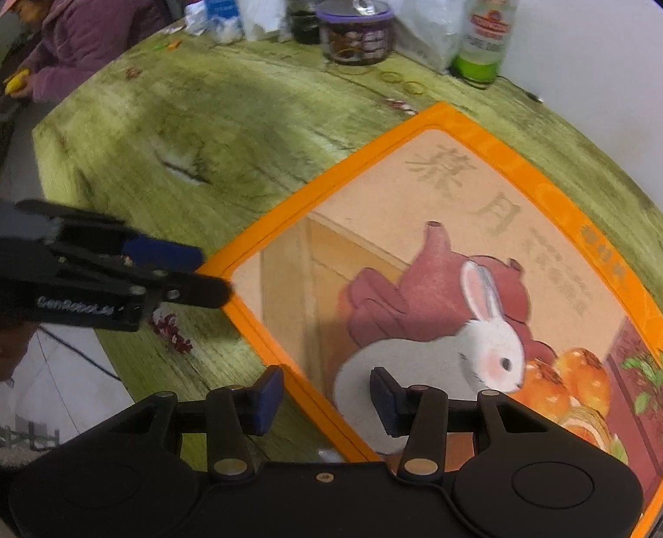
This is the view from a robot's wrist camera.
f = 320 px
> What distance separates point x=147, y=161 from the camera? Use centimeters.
32.6 cm
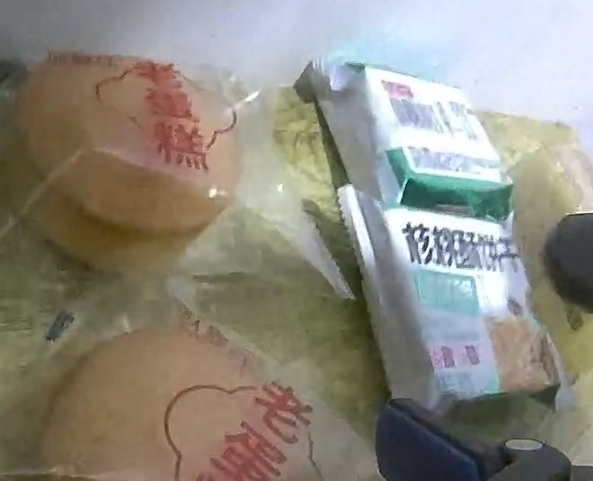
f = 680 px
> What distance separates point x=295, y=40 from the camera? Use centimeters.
27.7 cm
